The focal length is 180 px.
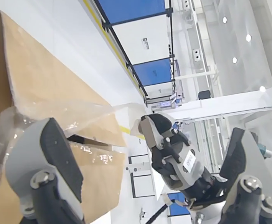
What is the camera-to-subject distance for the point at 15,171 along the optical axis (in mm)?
81

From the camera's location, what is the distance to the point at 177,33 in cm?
621.0

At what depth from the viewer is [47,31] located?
62.06 inches

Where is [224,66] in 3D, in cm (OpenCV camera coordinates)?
(311.8, -161.0, 627.5)

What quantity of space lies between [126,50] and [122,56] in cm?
17.3

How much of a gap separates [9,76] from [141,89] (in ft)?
17.130

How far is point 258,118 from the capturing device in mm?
5695

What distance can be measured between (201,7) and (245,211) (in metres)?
7.884

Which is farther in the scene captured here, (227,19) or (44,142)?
(227,19)

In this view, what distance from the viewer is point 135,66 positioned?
169.13 inches

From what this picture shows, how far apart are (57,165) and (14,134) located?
0.095 metres

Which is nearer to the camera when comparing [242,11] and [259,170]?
[259,170]

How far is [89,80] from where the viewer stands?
223.7 cm

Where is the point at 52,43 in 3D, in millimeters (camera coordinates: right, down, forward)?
(-708, -584, 1626)

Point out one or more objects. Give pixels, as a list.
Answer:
- loose tape (81, 116)

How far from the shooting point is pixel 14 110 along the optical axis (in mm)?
155

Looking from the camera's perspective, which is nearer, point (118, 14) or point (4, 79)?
point (4, 79)

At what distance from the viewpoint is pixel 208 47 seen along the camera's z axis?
21.157ft
